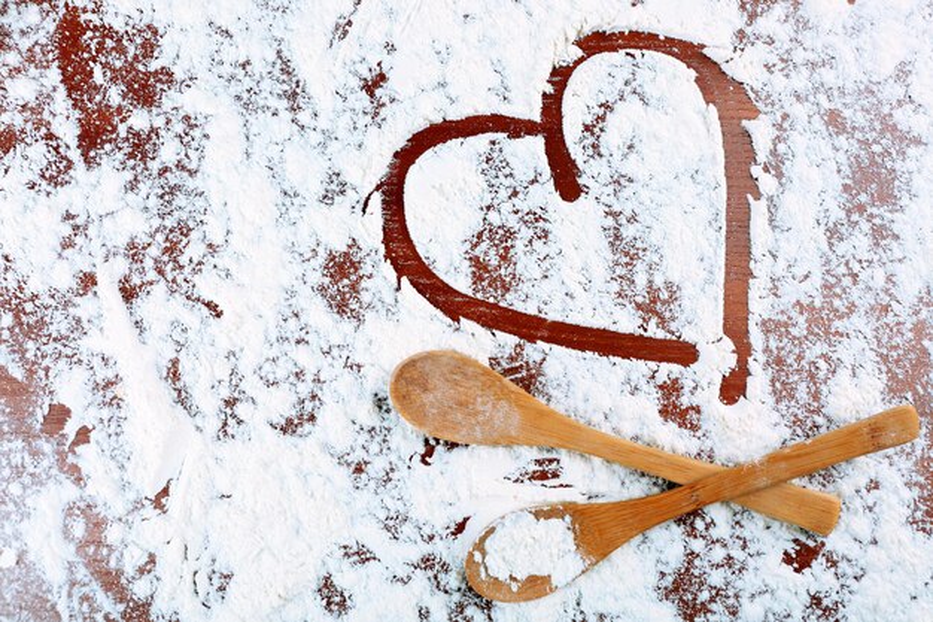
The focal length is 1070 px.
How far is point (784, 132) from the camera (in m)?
0.532
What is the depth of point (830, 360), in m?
0.527
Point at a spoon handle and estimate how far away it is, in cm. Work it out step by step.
Position in the image: (765, 472)
Edges: (604, 531), (917, 418)
Span in the image = sqrt((917 - 604)^2 + (531 - 418)^2) = 333 px
Real span ≈ 15.7 cm
Distance from the camera = focal length * real span / span in the image = 1070 * 15.7 / 333 = 50.4 cm
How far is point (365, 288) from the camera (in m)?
0.523
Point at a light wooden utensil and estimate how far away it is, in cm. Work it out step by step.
Position in the image: (532, 422)
Edges: (394, 378), (836, 516)
Span in the image = sqrt((836 - 394)^2 + (516 - 378)^2) = 463 px
Real span ≈ 22.0 cm
Distance from the camera = focal length * real span / span in the image = 1070 * 22.0 / 463 = 50.8 cm
